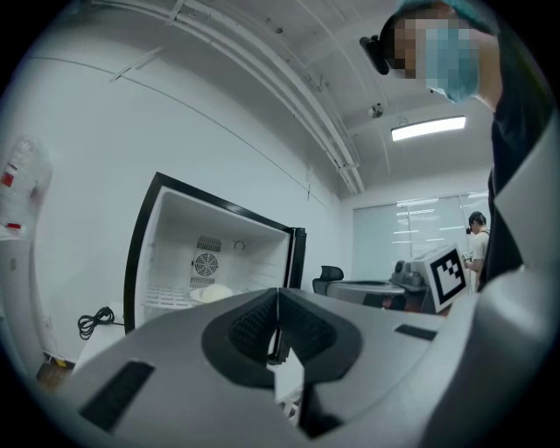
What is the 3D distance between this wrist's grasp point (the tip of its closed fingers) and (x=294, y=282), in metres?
0.322

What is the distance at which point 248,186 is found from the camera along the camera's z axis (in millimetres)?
1173

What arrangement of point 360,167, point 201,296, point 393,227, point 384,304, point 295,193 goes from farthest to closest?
1. point 360,167
2. point 393,227
3. point 295,193
4. point 201,296
5. point 384,304

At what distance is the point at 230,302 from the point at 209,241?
0.437 m

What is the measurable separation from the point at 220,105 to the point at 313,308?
158.3 centimetres

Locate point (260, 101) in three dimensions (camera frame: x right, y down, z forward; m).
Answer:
(-0.244, -1.531, 1.313)

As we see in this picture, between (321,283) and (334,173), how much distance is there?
259.4cm

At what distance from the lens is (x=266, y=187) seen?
4.356 feet

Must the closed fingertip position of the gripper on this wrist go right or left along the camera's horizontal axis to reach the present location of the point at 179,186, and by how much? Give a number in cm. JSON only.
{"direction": "left", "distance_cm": 20.7}

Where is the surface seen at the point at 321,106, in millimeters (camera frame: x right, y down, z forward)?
(472, -1321, 1168)

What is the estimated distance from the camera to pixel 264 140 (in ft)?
4.426

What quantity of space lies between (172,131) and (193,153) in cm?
23.8

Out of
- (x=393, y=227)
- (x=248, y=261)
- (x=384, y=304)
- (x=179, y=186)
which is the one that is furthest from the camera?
(x=393, y=227)

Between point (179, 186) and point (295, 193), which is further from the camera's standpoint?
point (295, 193)

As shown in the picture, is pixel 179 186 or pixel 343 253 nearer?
pixel 179 186

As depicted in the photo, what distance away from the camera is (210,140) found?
2.971 ft

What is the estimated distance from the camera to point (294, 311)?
0.262 feet

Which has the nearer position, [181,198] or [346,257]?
[181,198]

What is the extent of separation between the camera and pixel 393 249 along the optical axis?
200.4 centimetres

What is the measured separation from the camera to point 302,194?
1.805m

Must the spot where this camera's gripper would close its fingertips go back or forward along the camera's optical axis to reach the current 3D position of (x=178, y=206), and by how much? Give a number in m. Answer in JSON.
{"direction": "forward", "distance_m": 0.164}

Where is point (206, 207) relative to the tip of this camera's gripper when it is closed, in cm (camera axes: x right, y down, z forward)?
(-17.3, -8.8, 16.4)

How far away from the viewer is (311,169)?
6.792 ft

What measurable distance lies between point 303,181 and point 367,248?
6.145ft

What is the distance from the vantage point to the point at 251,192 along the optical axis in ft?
3.905

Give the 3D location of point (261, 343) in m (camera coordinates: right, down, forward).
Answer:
(-0.013, 0.083, 0.072)

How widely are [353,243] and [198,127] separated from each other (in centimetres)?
306.5
